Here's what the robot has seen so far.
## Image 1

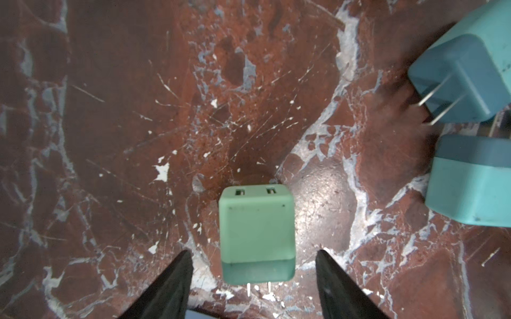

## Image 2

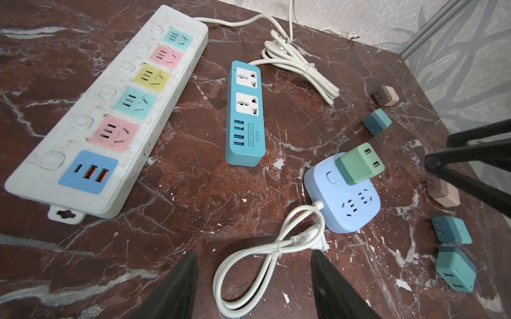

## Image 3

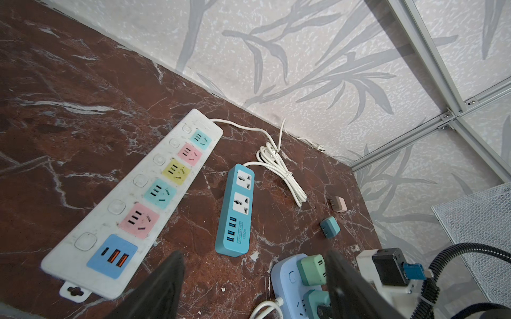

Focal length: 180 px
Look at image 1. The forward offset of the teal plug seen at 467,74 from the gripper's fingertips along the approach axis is 31 millimetres.
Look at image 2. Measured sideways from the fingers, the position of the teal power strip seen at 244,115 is 11 millimetres to the left.
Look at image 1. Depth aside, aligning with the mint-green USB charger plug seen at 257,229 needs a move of 2 millimetres to the right and 13 millimetres up.
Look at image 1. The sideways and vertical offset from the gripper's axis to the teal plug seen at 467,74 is 103 millimetres to the right and 83 millimetres up.
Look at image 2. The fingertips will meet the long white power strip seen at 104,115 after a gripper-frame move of 158 millimetres to the left, 40 millimetres up and 131 millimetres forward.
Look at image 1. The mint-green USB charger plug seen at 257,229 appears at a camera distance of 96 millimetres.
